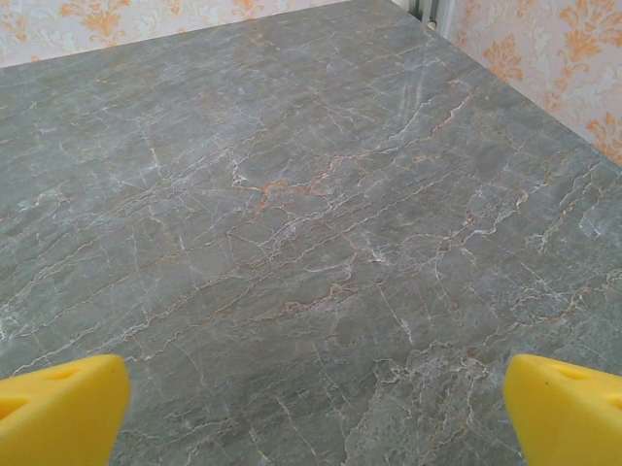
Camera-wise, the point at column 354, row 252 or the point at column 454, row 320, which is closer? The point at column 454, row 320.
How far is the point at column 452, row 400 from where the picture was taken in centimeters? 15.0cm.
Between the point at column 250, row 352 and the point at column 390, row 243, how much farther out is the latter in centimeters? 3.5cm.
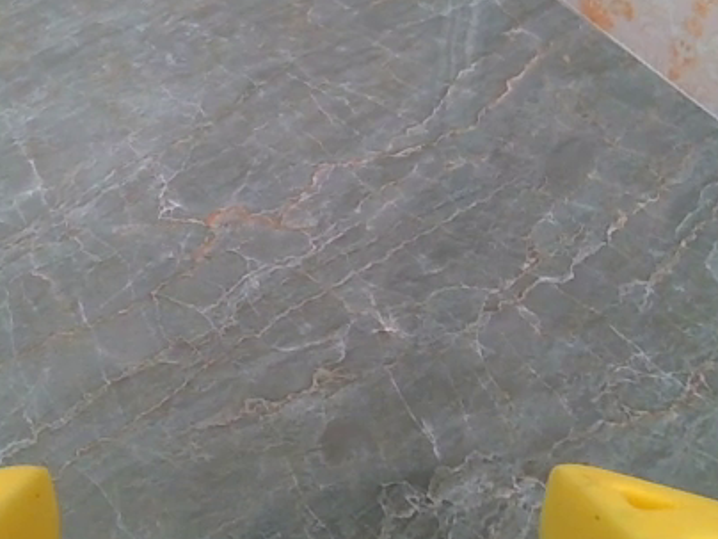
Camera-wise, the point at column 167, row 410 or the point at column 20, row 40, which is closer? The point at column 167, row 410.
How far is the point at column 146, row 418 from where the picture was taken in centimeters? 21.1cm.
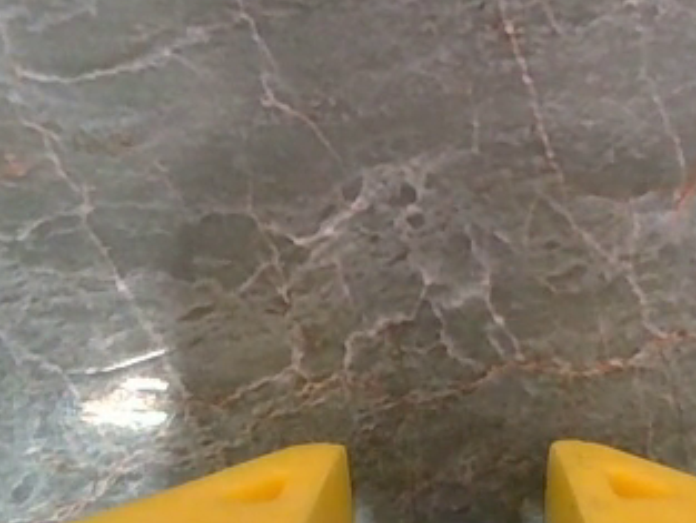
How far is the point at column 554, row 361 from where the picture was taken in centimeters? 9.0cm.
